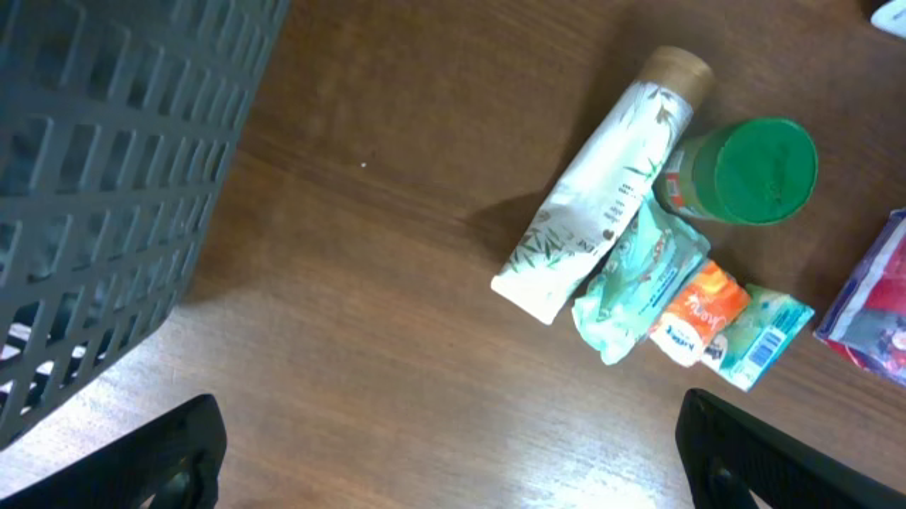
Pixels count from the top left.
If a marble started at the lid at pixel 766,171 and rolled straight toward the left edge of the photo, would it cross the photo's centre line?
yes
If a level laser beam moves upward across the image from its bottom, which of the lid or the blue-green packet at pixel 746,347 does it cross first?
the blue-green packet
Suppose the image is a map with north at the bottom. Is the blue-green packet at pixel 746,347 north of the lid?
yes
